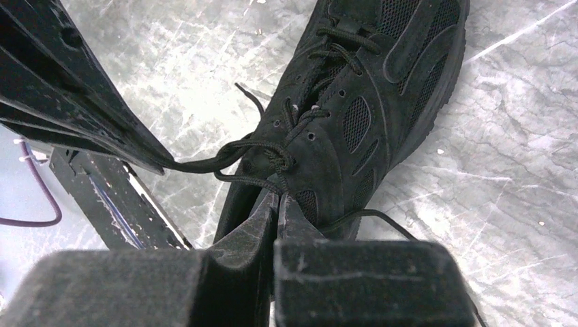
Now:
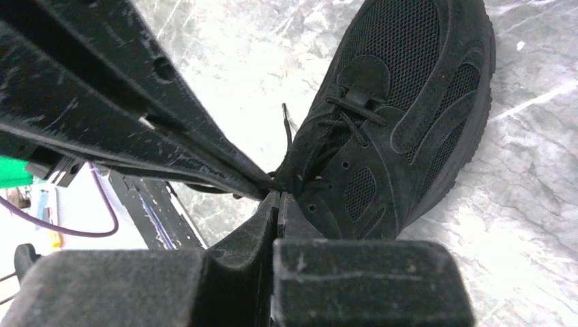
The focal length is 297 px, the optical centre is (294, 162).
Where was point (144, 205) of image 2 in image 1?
[95, 189]
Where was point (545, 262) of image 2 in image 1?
[516, 191]
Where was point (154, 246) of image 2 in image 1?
[109, 235]
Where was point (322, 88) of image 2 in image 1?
[309, 27]
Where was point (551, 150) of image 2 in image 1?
[517, 86]
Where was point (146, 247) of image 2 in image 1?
[99, 237]
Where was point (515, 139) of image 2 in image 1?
[487, 79]
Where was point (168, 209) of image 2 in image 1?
[126, 191]
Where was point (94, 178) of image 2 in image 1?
[30, 165]
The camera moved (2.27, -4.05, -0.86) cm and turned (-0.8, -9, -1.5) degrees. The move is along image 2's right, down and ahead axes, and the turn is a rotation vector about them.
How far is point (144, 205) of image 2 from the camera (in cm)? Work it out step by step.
Match in image 1: (95, 189)
Lens distortion: small
With the camera's turn undone = (95, 189) rotated by (0.8, 9, 1.5) degrees = (156, 179)
Parallax in y = 179 - 205 = -26 px
Pixels from centre = 179 - 162 = 17 px
Depth = (focal length * move down - pixels from centre * move ahead) / parallax = (297 * (-4.05) - 17 * (-0.86)) / (-26) = (-1202.85 - (-14.62)) / (-26) = -1188.23 / (-26) = 45.7 cm
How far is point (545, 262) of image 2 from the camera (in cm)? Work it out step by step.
Match in image 1: (516, 191)
Lens distortion: small
With the camera's turn undone = (516, 191) rotated by (0.8, 9, 1.5) degrees = (598, 198)
Parallax in y = 198 - 262 = -64 px
Pixels from centre = 198 - 162 = 36 px
Depth = (focal length * move down - pixels from centre * move ahead) / parallax = (297 * (-4.05) - 36 * (-0.86)) / (-64) = (-1202.85 - (-30.96)) / (-64) = -1171.89 / (-64) = 18.3 cm
